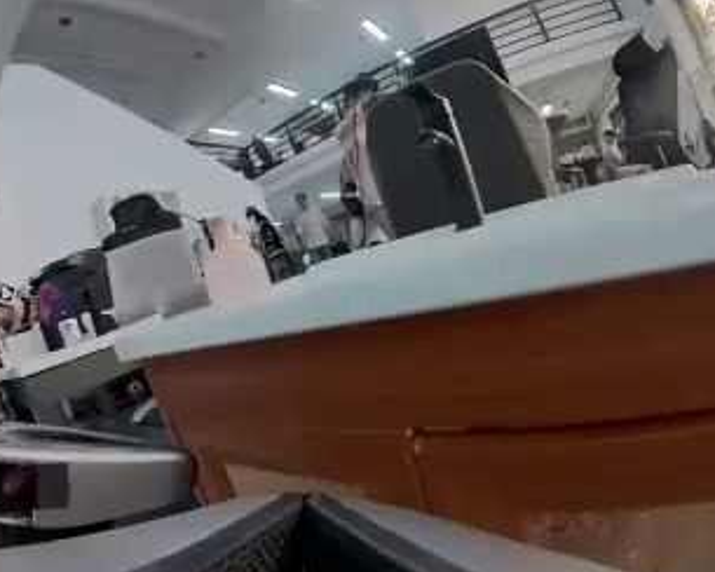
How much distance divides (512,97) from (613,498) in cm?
80.9

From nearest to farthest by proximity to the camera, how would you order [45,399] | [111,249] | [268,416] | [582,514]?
1. [582,514]
2. [268,416]
3. [45,399]
4. [111,249]

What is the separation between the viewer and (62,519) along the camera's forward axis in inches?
3.59

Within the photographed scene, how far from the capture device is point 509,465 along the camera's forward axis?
0.555 feet

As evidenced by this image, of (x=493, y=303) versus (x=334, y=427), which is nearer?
(x=493, y=303)

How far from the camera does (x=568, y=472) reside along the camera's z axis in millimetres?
155

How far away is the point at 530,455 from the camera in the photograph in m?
0.163

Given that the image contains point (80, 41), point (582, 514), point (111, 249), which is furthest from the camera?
point (80, 41)

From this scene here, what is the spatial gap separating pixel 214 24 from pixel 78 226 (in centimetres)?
608.6

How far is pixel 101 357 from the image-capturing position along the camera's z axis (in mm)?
724

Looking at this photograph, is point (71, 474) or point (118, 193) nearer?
point (71, 474)

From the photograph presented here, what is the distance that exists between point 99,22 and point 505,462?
787.9 cm

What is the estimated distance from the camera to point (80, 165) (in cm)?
290.7

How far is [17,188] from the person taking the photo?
213.2 centimetres

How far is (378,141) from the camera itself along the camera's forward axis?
87.7cm

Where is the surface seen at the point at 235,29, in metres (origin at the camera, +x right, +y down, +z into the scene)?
(-2.412, -5.568, 6.480)

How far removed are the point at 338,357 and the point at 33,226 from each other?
3.401 metres

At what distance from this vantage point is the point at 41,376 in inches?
22.97

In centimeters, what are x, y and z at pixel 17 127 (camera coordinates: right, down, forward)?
(-301.2, -155.7, 224.2)

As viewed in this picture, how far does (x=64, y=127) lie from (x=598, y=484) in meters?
4.480

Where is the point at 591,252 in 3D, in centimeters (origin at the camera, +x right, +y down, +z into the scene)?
(9.1, -1.4, 12.8)

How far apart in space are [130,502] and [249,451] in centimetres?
16.5

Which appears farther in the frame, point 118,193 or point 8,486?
point 118,193
